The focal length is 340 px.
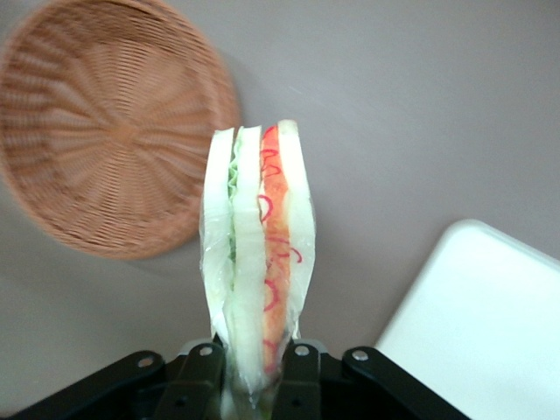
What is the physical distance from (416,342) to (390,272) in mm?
100

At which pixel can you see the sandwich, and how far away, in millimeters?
(258,255), 150 millimeters

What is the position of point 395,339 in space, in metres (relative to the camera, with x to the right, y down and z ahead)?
(0.147, 0.164, 0.442)

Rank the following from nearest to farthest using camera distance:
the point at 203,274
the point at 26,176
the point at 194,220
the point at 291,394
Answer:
1. the point at 291,394
2. the point at 203,274
3. the point at 194,220
4. the point at 26,176

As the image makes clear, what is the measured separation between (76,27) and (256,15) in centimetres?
20.4

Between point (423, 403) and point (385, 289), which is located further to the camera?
point (385, 289)

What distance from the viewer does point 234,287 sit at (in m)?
0.141

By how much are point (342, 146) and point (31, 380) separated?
22.24 inches

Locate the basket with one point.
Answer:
[110, 122]

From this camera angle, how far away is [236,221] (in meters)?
0.158

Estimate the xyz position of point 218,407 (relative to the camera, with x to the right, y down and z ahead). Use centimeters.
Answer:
(-2.0, 6.0, 10.6)

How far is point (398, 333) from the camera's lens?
17.32 inches

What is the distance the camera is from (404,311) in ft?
1.426

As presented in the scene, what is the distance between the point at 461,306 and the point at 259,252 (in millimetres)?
378

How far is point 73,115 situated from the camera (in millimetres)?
419

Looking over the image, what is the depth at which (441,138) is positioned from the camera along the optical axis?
400 mm

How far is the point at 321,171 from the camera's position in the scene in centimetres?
41.8

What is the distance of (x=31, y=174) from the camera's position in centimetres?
41.4

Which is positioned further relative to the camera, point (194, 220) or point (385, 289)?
point (385, 289)
